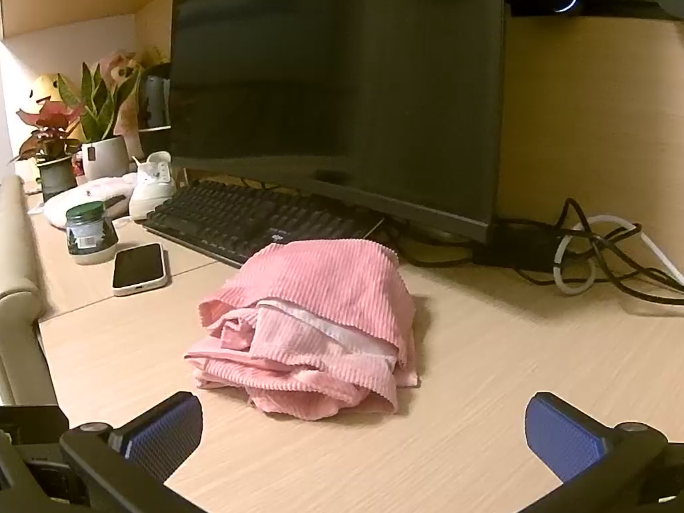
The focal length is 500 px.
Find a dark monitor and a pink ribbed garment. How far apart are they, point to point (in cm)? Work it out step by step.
Dark monitor: at (340, 36), depth ≈ 48.9 cm
Pink ribbed garment: at (299, 370), depth ≈ 34.7 cm
Offset across the image ≈ 32.5 cm
Depth offset = 48.9 − 34.7 = 14.2 cm
Straight-line distance = √(offset across the image² + depth offset²) = √(32.5² + 14.2²) = 35.5 cm
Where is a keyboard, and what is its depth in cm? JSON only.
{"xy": [217, 220], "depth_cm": 69.2}
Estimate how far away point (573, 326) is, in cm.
44.0
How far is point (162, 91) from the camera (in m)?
1.05
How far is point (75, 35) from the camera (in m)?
1.40
